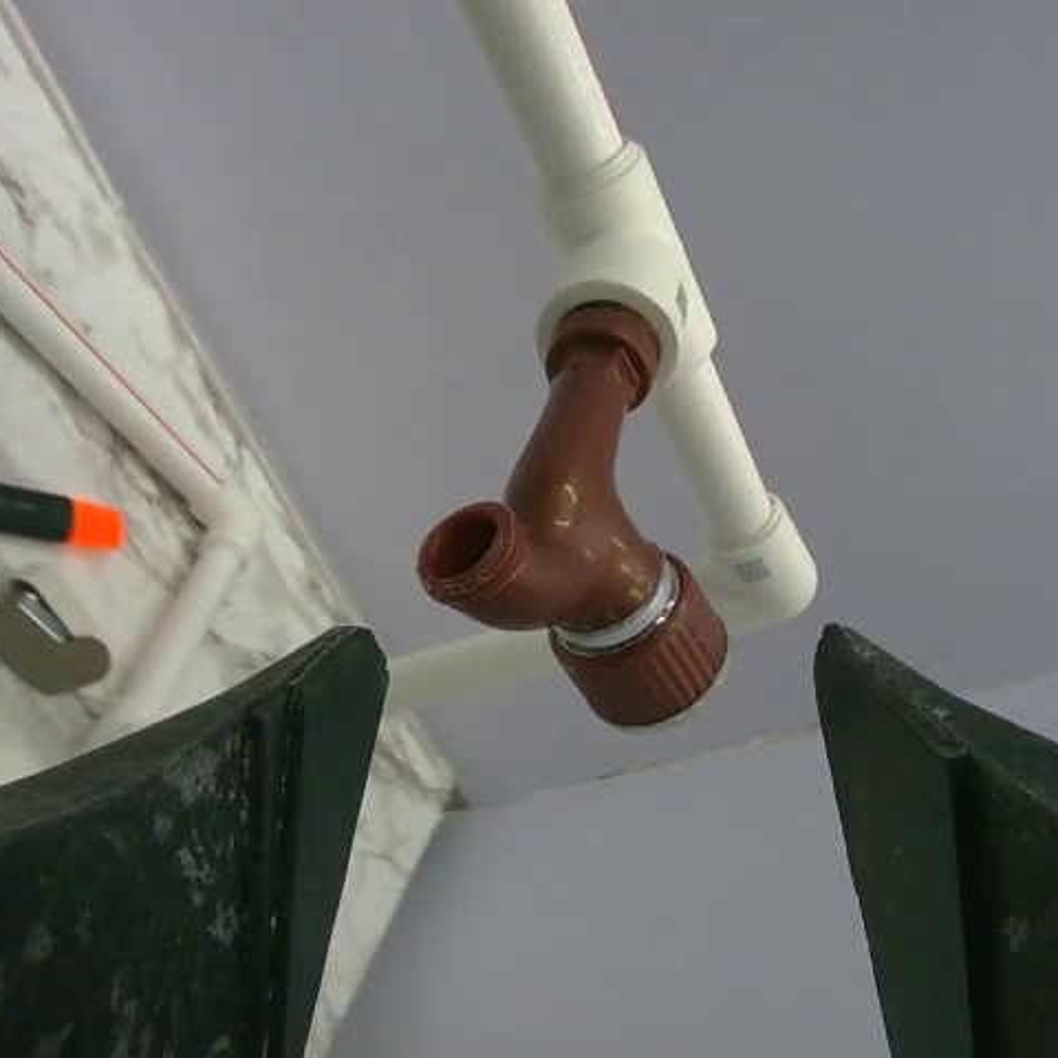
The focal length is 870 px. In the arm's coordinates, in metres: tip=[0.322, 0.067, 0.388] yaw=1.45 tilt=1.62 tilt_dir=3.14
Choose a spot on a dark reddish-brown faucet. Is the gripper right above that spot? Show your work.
Dark reddish-brown faucet: at (556, 560)
Where the gripper would land: left of the image
Gap right in the image ~ -0.007 m (measured in the arm's xy plane; from this camera angle, the point appears right of the landing spot)
Gap up in the image ~ 0.018 m
Image right, in the arm's axes = (cos(yaw), sin(yaw)) = (cos(1.45), sin(1.45)) = (0.121, 0.993)
Image up, in the arm's axes = (-sin(yaw), cos(yaw)) = (-0.993, 0.121)
Move = gap right * image right + gap up * image up = -0.007 * (0.121, 0.993) + 0.018 * (-0.993, 0.121) = (-0.019, -0.005) m
New position = tip + move = (0.322, 0.067) + (-0.019, -0.005) = (0.303, 0.062) m
Length of the move = sqrt((-0.019)**2 + (-0.005)**2) = 0.01965 m
Lined up (within 0.02 m)? 0.01965 < 0.02, so yes
